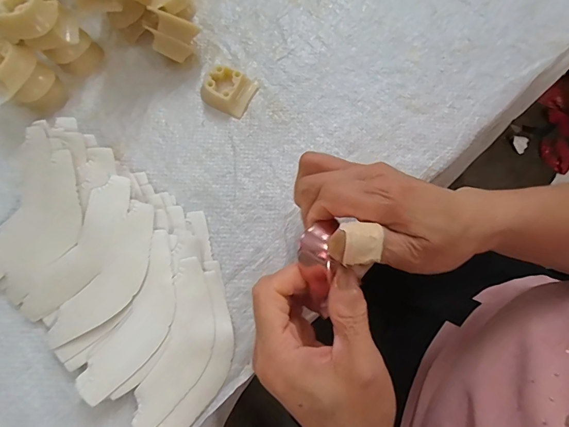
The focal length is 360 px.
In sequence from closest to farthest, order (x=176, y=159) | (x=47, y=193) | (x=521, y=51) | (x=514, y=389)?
1. (x=514, y=389)
2. (x=47, y=193)
3. (x=176, y=159)
4. (x=521, y=51)

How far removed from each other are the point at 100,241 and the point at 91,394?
0.102 metres

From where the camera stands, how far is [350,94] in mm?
329

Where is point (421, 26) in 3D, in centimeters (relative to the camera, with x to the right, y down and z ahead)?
(13.2, -18.0, 34.8)

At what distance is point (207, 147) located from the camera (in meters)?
0.313

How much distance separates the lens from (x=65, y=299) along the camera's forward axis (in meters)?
0.262

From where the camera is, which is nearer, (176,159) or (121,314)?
(121,314)

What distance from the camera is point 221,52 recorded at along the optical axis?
0.338 meters

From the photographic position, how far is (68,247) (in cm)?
26.4

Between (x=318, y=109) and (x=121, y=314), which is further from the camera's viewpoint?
(x=318, y=109)

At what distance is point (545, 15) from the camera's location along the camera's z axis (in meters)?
0.352

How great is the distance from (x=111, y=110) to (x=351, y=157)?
216 millimetres

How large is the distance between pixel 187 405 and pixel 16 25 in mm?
309

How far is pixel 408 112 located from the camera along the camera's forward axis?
0.324m

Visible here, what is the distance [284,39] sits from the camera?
343mm

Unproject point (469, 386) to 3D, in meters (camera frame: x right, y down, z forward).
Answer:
(0.131, 0.123, 0.256)

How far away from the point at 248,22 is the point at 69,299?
0.288 meters

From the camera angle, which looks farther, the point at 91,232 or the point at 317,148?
the point at 317,148

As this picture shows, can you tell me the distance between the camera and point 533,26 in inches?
13.76

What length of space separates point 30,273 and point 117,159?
0.109m

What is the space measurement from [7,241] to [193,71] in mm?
205

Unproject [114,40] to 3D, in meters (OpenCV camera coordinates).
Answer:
(-0.161, -0.164, 0.341)

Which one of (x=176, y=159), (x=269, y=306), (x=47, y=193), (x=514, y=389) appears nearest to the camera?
(x=269, y=306)
